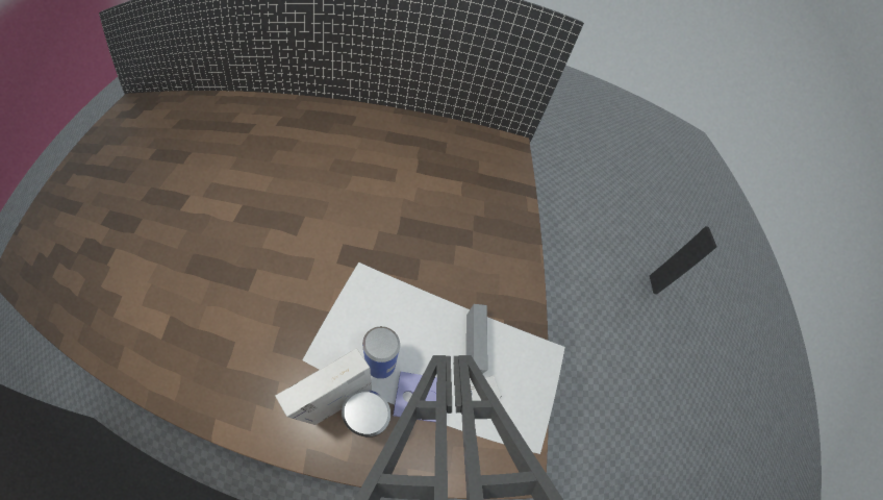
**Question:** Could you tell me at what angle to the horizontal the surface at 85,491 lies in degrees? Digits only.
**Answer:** 90

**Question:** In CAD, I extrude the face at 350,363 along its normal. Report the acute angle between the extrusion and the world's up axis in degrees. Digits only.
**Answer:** 0

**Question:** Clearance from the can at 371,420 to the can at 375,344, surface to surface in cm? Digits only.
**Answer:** 3.9

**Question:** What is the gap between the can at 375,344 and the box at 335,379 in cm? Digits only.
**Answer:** 1.2

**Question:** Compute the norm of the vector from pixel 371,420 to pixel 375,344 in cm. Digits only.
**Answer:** 10.6

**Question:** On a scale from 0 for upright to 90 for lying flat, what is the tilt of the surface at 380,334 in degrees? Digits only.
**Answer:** 90

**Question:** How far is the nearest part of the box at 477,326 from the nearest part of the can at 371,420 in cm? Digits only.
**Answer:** 15.5

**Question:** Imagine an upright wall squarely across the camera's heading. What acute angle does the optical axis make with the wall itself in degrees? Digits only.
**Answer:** 35

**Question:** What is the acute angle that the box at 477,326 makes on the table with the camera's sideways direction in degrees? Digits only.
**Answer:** 87

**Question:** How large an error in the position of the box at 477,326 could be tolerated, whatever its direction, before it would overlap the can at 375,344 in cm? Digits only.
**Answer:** 12.7

